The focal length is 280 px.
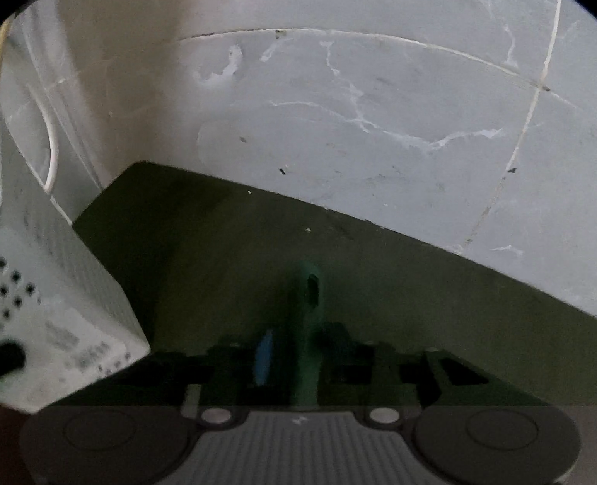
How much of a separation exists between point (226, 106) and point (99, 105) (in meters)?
0.255

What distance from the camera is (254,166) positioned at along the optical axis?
0.271m

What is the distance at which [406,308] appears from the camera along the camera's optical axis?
0.170 metres

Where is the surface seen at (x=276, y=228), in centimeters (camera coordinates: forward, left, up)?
(22.1, 1.7, 1.1)

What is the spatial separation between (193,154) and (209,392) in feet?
0.956

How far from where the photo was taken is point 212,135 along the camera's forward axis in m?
0.267

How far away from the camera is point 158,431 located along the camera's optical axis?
0.140ft

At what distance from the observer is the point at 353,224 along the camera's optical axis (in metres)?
0.223

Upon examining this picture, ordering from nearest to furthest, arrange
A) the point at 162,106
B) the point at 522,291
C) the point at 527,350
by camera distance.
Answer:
the point at 527,350 < the point at 522,291 < the point at 162,106

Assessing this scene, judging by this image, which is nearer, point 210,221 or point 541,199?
point 541,199

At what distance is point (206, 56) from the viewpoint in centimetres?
19.9

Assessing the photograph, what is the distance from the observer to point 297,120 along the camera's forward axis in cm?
21.3

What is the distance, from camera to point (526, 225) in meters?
0.167

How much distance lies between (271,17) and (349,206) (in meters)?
0.166

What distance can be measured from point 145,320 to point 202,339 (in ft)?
0.151

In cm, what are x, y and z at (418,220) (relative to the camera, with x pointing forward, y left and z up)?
(21.2, -9.4, 1.8)

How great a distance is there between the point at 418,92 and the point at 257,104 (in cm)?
12.8

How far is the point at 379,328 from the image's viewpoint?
0.535 ft

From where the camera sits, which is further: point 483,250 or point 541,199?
point 483,250

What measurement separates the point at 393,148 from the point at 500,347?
0.156 meters

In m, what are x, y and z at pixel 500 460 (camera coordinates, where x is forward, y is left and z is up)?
(0.029, -0.035, -0.036)

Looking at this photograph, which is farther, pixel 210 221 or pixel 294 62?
pixel 210 221

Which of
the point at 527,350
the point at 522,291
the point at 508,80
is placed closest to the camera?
the point at 508,80
